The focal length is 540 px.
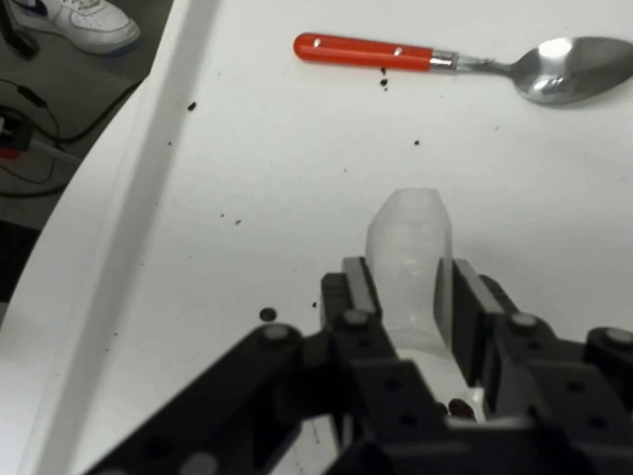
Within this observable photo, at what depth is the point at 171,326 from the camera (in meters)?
0.334

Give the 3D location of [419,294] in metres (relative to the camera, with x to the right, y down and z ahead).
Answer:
(0.031, 0.017, 0.164)

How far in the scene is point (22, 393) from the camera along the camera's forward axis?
352 millimetres

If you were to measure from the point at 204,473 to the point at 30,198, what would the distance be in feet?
4.372

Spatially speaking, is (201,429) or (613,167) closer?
(201,429)

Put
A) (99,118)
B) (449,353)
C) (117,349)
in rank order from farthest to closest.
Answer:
(99,118)
(117,349)
(449,353)

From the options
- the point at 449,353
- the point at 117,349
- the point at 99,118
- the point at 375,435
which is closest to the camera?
the point at 375,435

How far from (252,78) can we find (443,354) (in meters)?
0.247

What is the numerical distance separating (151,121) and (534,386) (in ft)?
0.950

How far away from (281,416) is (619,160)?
265 mm

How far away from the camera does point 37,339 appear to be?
1.168 ft

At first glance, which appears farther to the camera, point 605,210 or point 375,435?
point 605,210

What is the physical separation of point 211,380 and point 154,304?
0.821 feet

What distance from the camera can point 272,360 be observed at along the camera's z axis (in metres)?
0.109

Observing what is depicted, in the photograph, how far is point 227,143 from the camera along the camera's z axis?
34.6cm

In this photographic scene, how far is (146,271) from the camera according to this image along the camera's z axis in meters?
0.343

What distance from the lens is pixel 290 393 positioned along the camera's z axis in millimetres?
114

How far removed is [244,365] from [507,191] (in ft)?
0.789

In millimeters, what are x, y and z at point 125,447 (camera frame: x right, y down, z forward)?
(-30, 33, 86)

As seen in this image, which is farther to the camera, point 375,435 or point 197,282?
point 197,282

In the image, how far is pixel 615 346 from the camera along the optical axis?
12.0 centimetres

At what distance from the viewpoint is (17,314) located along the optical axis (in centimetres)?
36.2

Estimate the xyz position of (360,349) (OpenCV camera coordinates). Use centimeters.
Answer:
(0.9, 2.4, 11.7)
